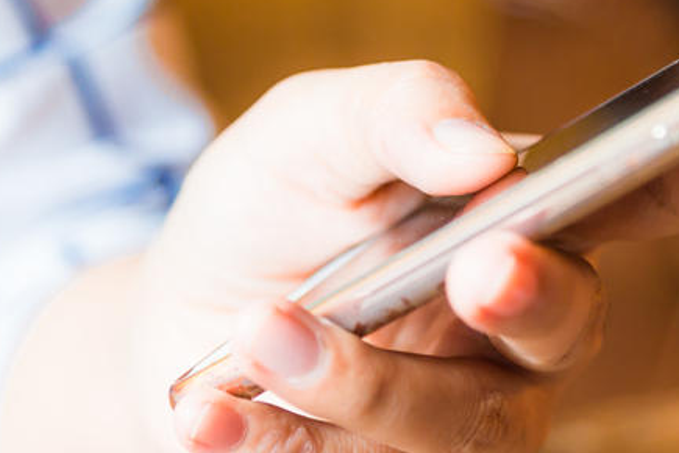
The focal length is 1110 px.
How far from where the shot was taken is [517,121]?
0.69 m

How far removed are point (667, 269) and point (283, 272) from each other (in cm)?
49

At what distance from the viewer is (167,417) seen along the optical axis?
23cm

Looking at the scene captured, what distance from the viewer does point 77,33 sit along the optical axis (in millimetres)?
346

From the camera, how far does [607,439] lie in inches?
11.9

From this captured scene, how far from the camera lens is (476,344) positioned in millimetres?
204

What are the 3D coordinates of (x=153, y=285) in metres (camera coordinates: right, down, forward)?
(-0.04, 0.01, 0.23)

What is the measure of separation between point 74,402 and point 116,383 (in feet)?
0.07

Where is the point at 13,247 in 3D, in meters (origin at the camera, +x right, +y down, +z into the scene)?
(-0.09, 0.01, 0.34)

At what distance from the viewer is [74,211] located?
33 cm

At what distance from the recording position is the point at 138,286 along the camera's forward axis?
0.80 feet

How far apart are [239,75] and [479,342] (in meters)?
0.45

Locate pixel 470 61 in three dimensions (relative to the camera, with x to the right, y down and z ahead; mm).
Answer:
(83, -104, 690)

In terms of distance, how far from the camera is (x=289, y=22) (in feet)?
2.18

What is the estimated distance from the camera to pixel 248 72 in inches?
25.1

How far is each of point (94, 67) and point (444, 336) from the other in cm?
18
